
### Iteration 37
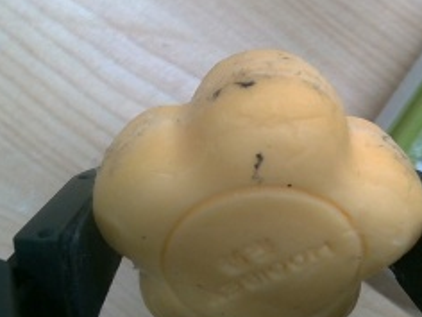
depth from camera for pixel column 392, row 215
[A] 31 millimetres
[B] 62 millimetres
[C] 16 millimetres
[B]


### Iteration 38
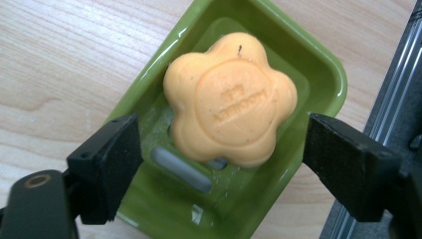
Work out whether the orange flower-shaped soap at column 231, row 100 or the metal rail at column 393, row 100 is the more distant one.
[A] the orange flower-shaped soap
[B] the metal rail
[B]

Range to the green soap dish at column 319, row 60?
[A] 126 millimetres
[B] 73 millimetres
[A]

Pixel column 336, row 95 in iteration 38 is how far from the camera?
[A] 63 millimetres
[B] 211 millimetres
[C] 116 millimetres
[C]

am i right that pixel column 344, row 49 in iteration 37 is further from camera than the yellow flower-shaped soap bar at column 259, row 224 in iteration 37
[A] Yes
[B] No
[A]

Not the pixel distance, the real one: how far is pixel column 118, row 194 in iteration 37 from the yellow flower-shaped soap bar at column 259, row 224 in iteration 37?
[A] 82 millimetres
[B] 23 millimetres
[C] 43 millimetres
[B]

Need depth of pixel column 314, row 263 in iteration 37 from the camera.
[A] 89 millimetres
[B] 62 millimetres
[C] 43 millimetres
[B]

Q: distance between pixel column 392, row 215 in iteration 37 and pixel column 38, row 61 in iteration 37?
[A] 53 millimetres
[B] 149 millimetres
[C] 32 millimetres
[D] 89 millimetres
[B]

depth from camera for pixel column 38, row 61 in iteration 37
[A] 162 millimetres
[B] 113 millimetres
[A]

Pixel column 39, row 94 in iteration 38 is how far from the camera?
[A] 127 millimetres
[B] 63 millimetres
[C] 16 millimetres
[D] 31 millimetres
[A]

